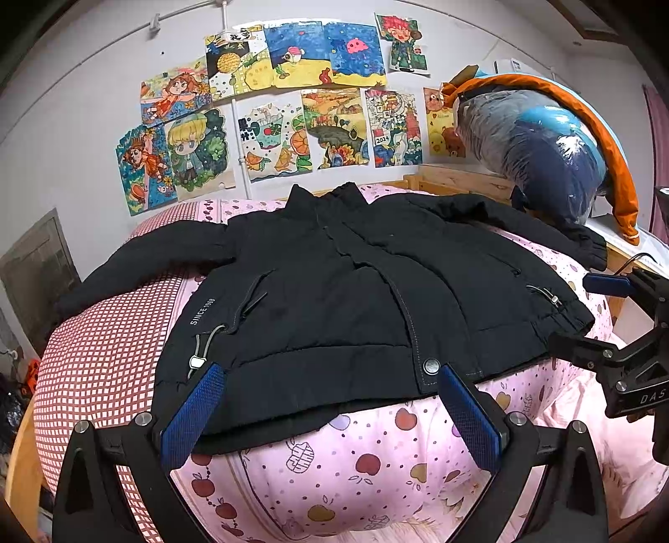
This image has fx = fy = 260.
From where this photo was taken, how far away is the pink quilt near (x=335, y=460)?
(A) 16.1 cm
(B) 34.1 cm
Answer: A
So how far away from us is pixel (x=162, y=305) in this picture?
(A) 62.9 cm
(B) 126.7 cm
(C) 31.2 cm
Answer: C
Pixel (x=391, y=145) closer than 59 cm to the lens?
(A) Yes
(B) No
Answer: B
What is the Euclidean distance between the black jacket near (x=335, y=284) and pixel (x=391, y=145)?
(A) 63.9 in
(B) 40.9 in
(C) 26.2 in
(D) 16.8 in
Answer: B
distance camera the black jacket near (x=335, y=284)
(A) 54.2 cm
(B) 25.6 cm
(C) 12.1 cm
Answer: B
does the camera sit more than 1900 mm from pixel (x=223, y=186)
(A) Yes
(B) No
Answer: B
